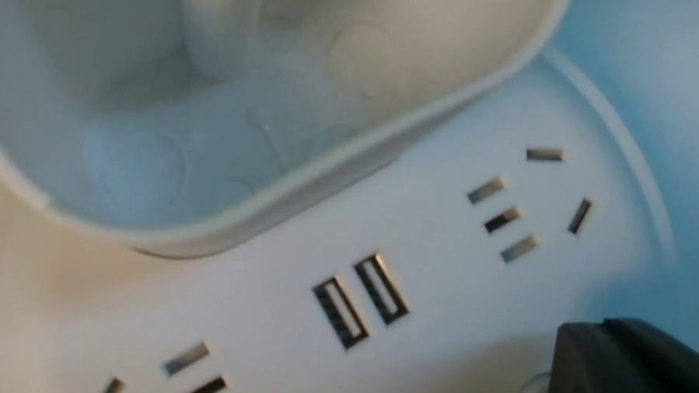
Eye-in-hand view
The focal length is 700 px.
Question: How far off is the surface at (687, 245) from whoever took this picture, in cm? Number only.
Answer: 16.5

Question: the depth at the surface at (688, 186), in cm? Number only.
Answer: 16.7

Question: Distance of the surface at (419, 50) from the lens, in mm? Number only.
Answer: 131

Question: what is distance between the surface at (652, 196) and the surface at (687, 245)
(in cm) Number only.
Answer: 3.7

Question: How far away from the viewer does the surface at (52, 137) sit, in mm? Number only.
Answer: 101

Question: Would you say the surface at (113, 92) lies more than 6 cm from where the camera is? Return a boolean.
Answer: True

